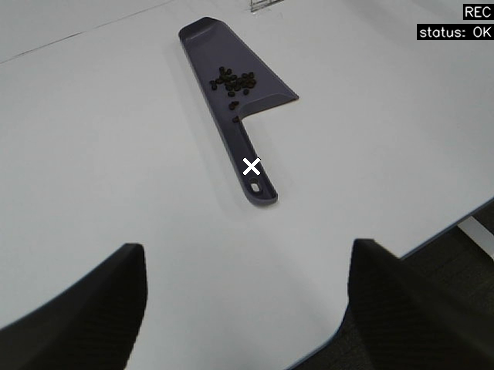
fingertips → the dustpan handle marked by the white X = 12.1in.
